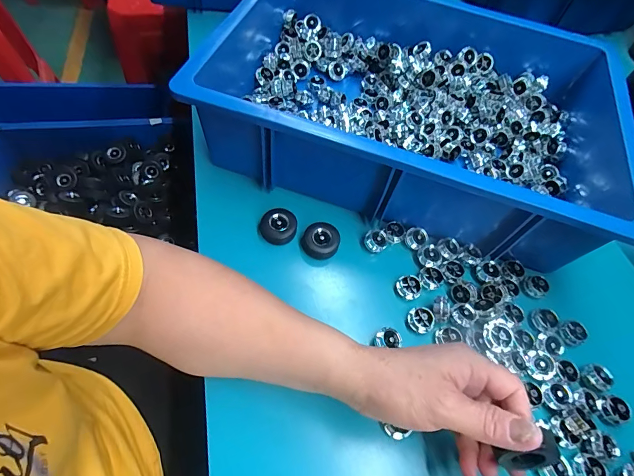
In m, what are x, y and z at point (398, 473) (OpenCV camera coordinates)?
(0.064, 0.186, 0.287)

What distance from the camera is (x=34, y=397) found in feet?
0.743

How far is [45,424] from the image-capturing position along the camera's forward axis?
0.769 ft

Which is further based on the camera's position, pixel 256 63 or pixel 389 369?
pixel 256 63

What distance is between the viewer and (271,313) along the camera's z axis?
0.280 metres

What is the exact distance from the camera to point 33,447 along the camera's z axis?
214 mm

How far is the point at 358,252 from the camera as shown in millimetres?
401

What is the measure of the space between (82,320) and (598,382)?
0.433 metres

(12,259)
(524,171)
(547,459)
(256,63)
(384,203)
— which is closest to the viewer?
(12,259)

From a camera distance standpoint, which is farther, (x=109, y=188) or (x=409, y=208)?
(x=109, y=188)

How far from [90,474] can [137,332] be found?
13.2cm

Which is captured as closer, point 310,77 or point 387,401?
point 387,401

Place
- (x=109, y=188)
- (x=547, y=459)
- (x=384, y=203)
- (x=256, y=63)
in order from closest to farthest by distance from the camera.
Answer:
(x=547, y=459) → (x=384, y=203) → (x=256, y=63) → (x=109, y=188)

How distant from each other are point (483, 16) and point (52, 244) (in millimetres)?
583

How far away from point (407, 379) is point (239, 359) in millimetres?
120

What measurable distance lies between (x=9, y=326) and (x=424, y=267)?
33.8 cm

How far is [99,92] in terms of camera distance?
1.223m

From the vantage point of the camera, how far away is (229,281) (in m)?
0.293

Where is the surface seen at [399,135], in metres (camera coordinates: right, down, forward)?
(0.095, -0.119, 0.423)

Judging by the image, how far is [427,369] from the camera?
24.0 cm

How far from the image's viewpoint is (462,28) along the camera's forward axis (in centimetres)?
53.7

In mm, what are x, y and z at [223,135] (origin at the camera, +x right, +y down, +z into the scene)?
(-99, -108, 387)

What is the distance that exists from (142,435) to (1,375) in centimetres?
25.0
